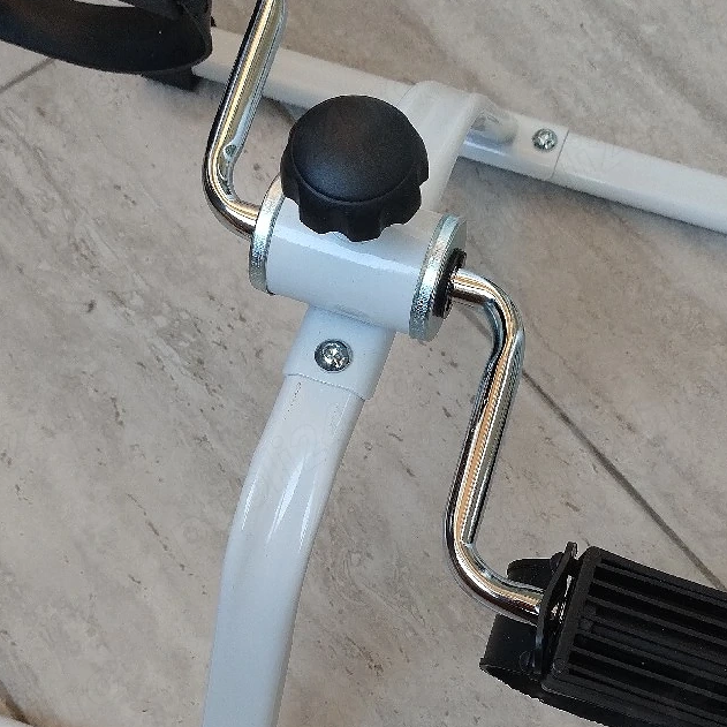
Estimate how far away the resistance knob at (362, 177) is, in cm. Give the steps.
Endpoints: (279, 168), (428, 168)
True size: about 4.4 cm
Apparent size = 428 - 279 = 149 px
Focal length: about 1110 px
Distance = focal length * true size / apparent size = 1110 * 4.4 / 149 = 32.8 cm
